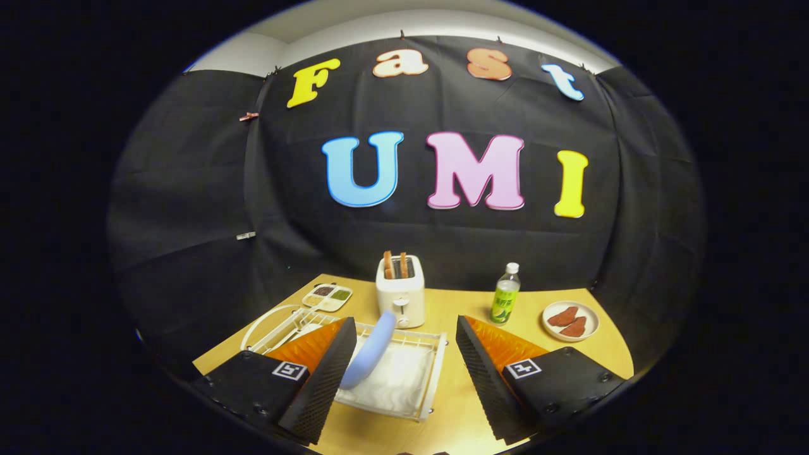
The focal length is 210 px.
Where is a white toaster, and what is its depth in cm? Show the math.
Location: (400, 292)
Edges: (377, 295), (424, 289)
Apparent span = √((424 − 377)² + (295 − 289)²) = 47 px
Actual span ≈ 11.1 cm
Distance from the camera = focal length × actual span ÷ apparent span = 210 × 11.1 ÷ 47 = 49.6 cm
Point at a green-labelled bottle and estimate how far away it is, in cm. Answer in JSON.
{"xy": [505, 294], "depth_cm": 45.5}
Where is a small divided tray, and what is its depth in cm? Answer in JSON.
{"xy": [327, 297], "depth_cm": 60.6}
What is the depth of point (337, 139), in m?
0.63
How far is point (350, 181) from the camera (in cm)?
67.7
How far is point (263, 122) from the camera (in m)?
0.62
